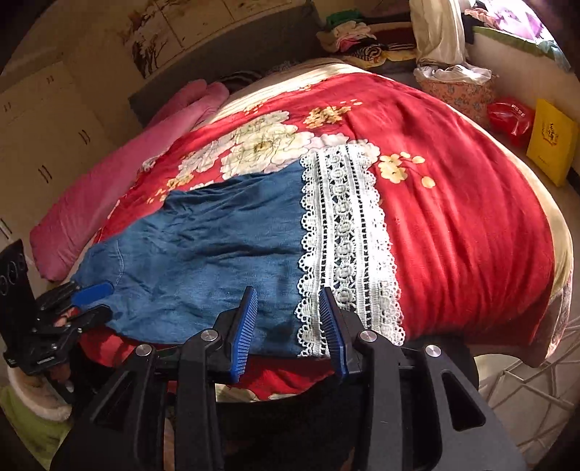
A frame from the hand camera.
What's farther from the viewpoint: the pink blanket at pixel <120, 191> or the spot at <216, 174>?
The pink blanket at pixel <120, 191>.
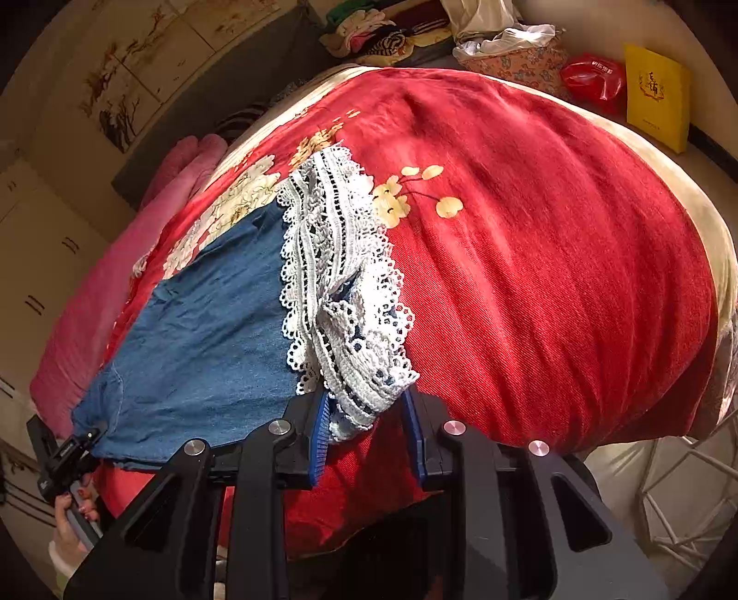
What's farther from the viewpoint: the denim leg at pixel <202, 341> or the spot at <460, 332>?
The denim leg at pixel <202, 341>.
